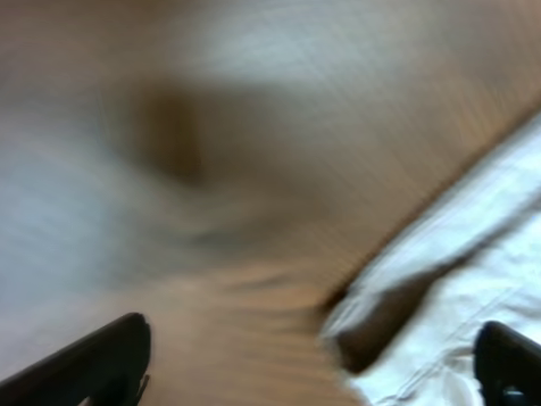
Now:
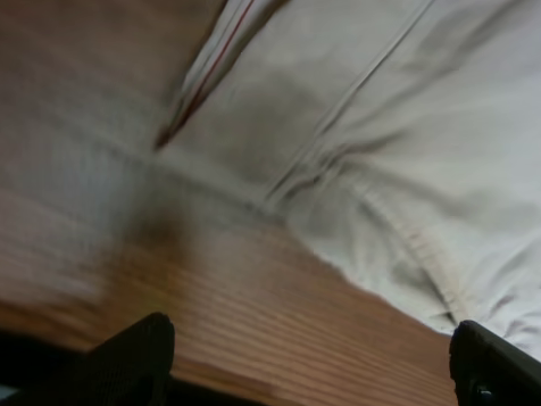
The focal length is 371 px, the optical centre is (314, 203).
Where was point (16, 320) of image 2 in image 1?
out of view
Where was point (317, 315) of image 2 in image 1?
out of view
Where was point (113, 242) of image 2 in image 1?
out of view
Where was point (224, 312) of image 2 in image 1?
out of view
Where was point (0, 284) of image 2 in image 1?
out of view
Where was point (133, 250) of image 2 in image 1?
out of view
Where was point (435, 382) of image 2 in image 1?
out of view
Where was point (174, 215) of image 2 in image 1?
out of view
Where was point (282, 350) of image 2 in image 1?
out of view
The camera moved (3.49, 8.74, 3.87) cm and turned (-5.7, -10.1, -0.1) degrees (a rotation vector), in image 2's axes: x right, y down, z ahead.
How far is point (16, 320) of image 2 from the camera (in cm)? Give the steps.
Same point in image 1: out of view, so can't triangulate
Depth ≈ 18.5 cm
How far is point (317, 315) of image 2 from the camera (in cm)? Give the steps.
Same point in image 1: out of view, so can't triangulate
Depth ≈ 21.7 cm
